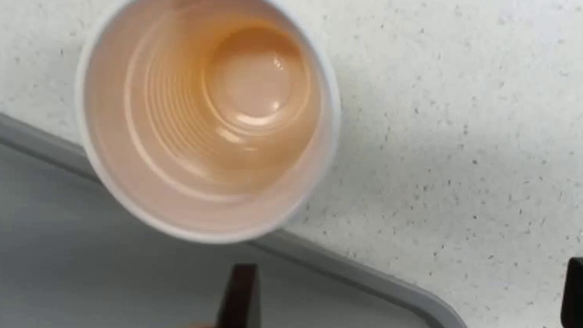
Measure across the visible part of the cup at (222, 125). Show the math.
True span ≈ 9.1 cm
Edges: (109, 12), (301, 204)
Span in the image = sqrt((301 - 109)^2 + (204 - 12)^2) = 272 px
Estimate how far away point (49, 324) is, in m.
0.36
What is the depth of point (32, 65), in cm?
31.3
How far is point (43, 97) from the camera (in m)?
0.32
